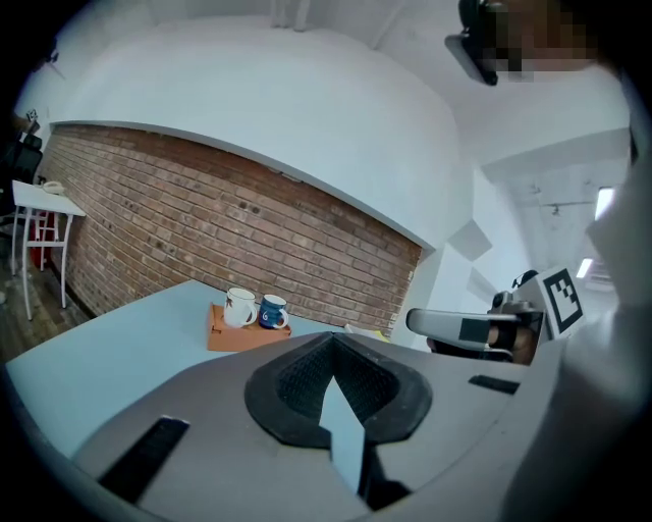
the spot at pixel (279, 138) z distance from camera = 57 centimeters
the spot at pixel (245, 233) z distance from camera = 69 centimeters
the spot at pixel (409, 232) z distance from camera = 80 centimeters
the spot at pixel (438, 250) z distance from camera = 84 centimeters
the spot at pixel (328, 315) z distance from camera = 82 centimeters
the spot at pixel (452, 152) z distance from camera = 87 centimeters
